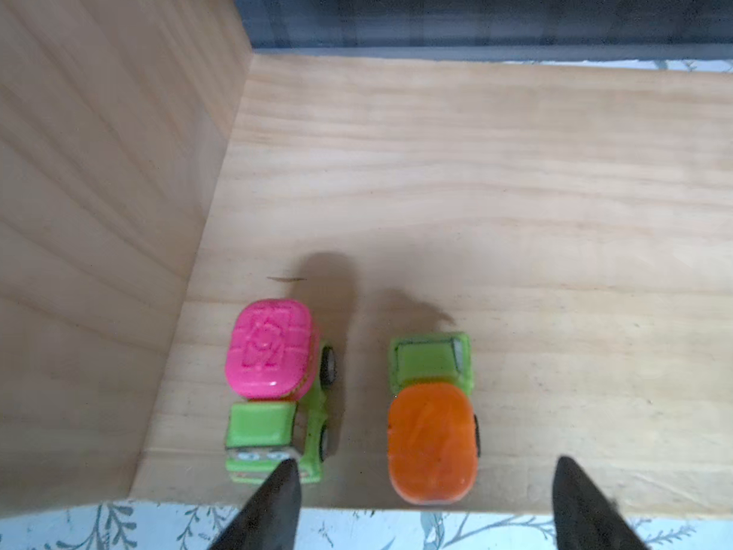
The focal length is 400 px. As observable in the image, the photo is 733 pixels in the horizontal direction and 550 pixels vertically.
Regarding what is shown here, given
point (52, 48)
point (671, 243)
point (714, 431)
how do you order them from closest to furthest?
point (52, 48), point (714, 431), point (671, 243)

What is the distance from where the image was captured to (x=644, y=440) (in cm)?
13.5

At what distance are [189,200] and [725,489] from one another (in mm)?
225

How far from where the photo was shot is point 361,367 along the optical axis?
0.518ft

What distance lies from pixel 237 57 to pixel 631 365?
223 millimetres

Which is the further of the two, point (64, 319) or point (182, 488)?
point (182, 488)

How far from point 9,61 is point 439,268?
0.14 meters

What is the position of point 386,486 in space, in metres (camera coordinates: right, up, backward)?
(0.008, -0.068, -0.143)

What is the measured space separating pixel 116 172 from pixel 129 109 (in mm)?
20

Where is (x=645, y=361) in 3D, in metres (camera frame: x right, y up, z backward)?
(0.109, -0.032, -0.144)

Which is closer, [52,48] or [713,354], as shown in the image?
[52,48]

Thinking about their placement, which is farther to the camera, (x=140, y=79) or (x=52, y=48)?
(x=140, y=79)

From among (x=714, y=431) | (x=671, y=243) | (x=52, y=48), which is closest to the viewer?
(x=52, y=48)

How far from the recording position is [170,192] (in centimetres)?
16.4

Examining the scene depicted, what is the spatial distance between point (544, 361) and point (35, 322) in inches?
6.11

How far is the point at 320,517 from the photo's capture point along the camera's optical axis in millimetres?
203

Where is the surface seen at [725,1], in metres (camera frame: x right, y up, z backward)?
(0.287, 0.204, -0.272)

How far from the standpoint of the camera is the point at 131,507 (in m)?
0.22

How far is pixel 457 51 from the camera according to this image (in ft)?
1.08

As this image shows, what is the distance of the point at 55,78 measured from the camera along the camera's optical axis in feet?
0.38

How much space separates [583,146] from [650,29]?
224mm

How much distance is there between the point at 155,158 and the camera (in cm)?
15.4

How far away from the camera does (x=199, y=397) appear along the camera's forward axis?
162 mm
